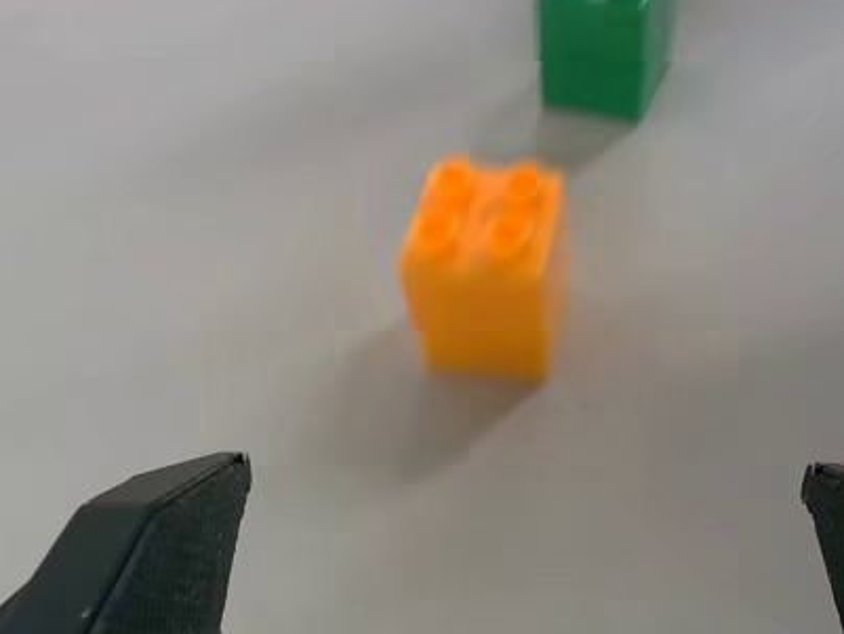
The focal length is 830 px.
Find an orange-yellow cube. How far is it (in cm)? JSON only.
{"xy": [485, 247], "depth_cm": 18.7}
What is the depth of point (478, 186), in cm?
19.7
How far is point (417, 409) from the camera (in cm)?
20.7
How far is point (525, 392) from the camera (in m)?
0.206
